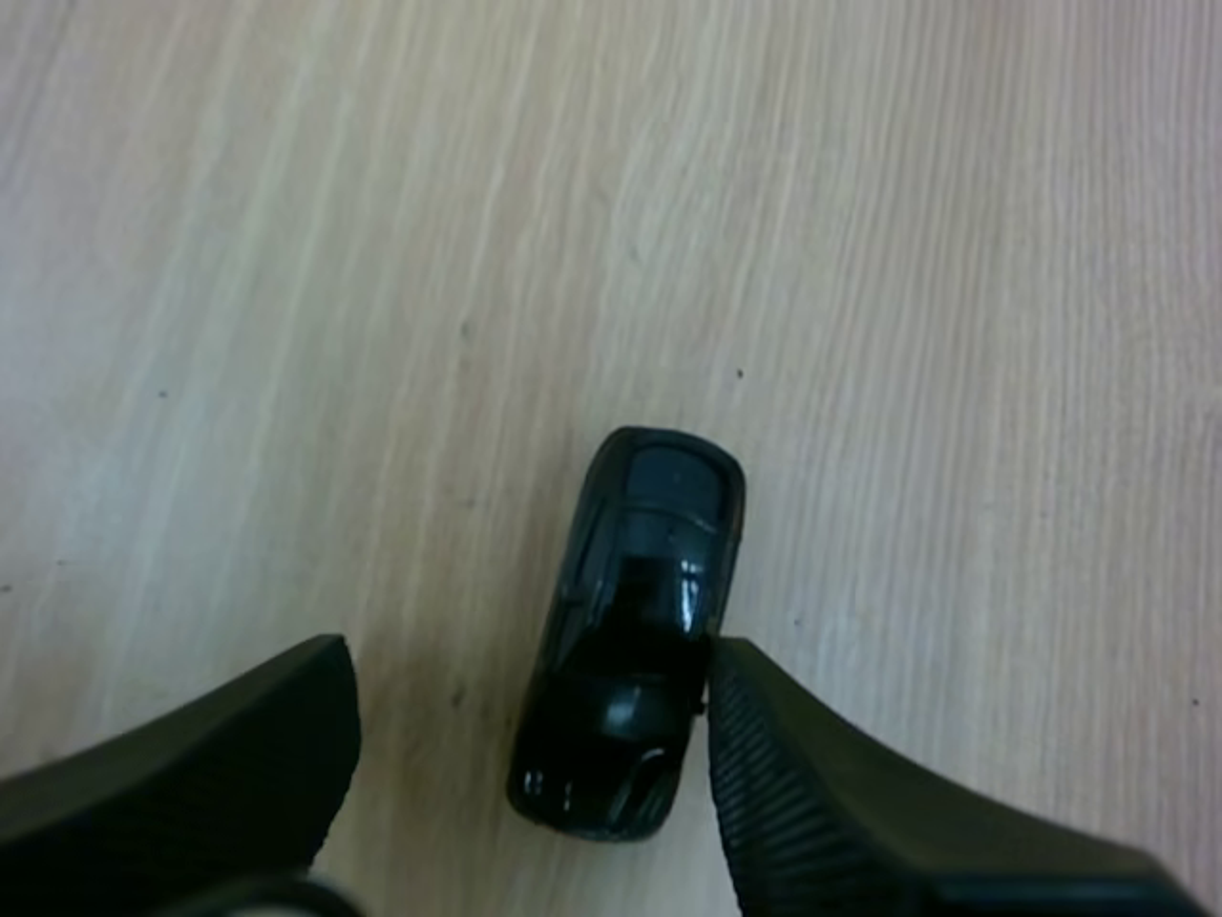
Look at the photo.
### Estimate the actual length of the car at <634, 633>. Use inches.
The estimate for the length of the car at <634, 633> is 2.6 inches.

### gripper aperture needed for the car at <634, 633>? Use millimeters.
The real width of the car at <634, 633> is roughly 26 millimeters.

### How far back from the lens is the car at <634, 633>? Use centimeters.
The car at <634, 633> sits 11.4 centimeters from the camera.

